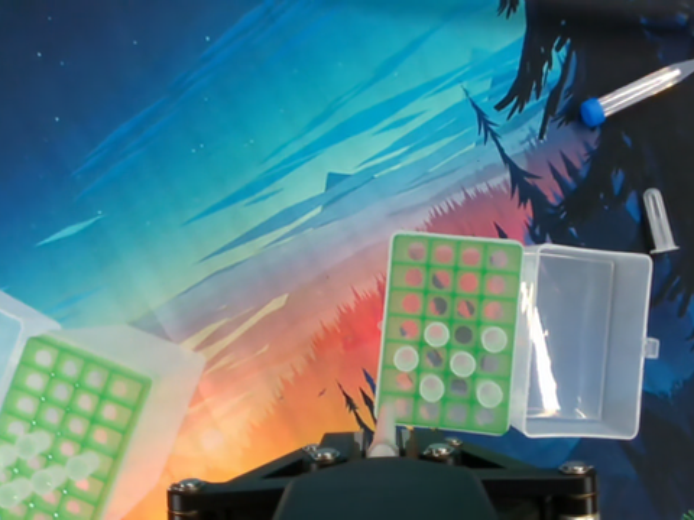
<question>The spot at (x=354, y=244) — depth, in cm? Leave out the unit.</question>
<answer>56.0</answer>
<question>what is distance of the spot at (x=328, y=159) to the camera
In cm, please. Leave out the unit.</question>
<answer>56.3</answer>
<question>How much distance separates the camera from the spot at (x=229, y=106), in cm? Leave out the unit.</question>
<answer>57.2</answer>
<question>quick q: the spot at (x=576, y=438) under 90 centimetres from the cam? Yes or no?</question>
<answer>yes</answer>
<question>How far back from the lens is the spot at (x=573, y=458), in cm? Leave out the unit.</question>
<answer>54.0</answer>
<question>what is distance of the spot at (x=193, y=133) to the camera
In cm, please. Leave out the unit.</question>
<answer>57.5</answer>
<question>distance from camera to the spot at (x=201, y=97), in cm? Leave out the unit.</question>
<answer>57.4</answer>
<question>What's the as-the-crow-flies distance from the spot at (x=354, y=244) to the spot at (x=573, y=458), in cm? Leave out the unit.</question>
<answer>25.9</answer>
